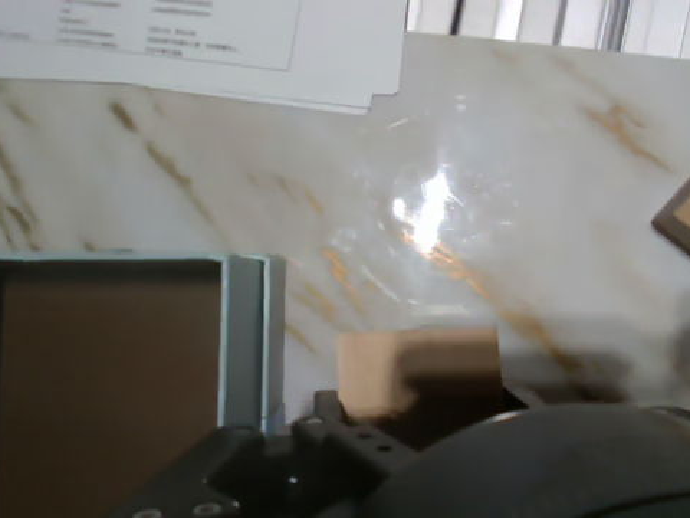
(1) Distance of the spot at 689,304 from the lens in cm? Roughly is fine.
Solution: 29 cm
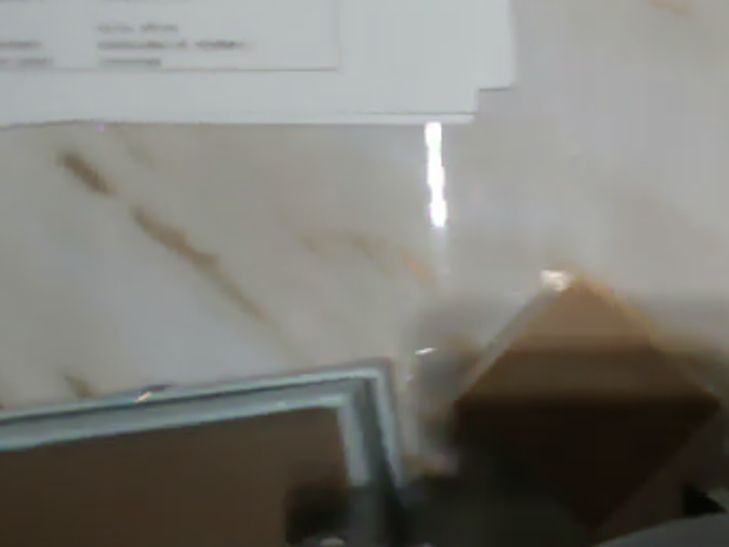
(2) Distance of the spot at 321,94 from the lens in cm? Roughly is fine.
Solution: 31 cm
